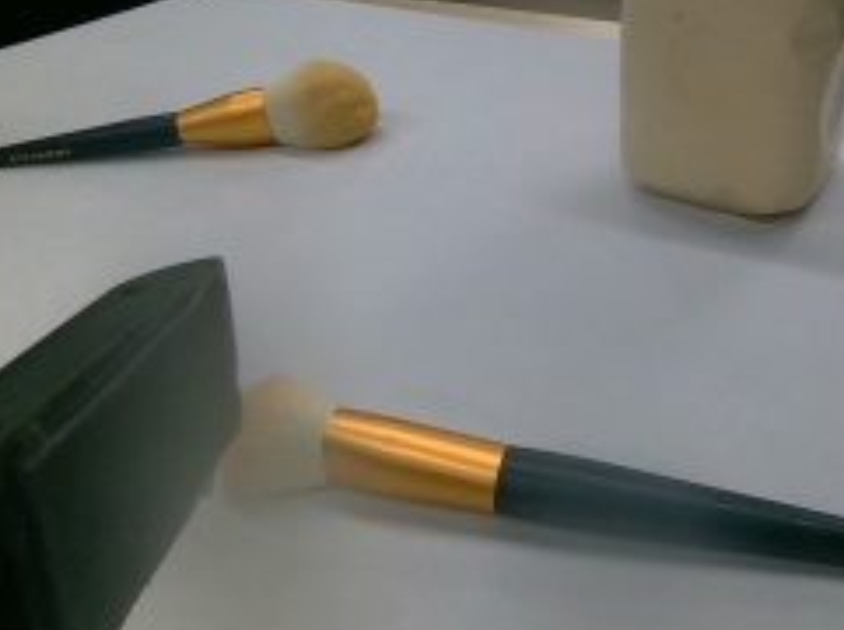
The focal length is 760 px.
Not the length, the width: how wide is the golden ferrule at pixel 393,456? Answer: 18 mm.
Quick question, how long is the golden ferrule at pixel 393,456? Answer: 45 mm.
Give me the depth of the brush at pixel 306,446. Answer: 192 mm.
What's the depth of the golden ferrule at pixel 393,456 in this frame? Answer: 190 mm.
